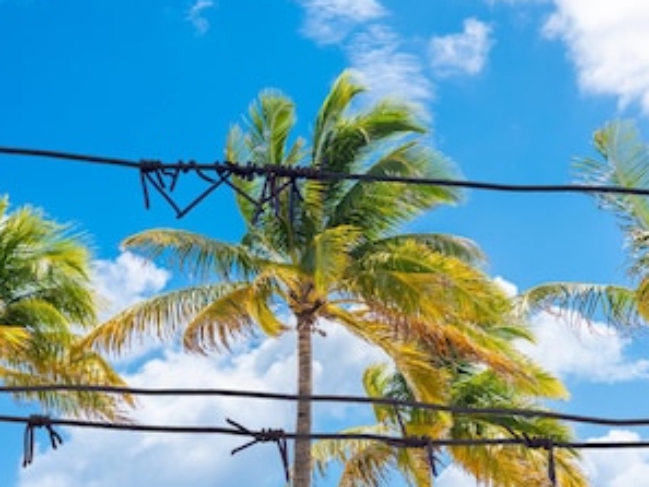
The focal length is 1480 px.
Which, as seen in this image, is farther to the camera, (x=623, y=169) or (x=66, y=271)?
(x=66, y=271)

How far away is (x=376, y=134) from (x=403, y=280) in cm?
274

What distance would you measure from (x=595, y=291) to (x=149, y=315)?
6408mm

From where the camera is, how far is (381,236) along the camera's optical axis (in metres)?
22.5

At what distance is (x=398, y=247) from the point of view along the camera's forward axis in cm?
2195

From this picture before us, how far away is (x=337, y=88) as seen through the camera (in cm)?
2300

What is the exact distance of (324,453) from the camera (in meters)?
26.4

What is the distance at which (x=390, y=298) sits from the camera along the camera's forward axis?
70.0ft

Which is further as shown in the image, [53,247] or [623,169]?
[53,247]

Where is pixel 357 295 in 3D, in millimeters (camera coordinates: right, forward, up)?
(486, 21965, -777)

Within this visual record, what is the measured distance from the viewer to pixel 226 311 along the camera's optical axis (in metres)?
21.5

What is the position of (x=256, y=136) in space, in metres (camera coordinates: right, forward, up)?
(-1.06, 23.28, 1.68)

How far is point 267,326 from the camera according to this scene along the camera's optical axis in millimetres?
21746

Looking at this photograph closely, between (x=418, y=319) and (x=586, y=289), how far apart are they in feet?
8.52

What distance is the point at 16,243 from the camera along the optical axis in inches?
958

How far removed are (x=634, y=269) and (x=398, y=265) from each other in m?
3.40

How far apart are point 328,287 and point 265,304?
96cm

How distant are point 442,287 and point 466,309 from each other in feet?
1.53

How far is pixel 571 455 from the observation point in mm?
23354

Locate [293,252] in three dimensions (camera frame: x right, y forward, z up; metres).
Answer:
(-0.41, 20.16, -0.12)
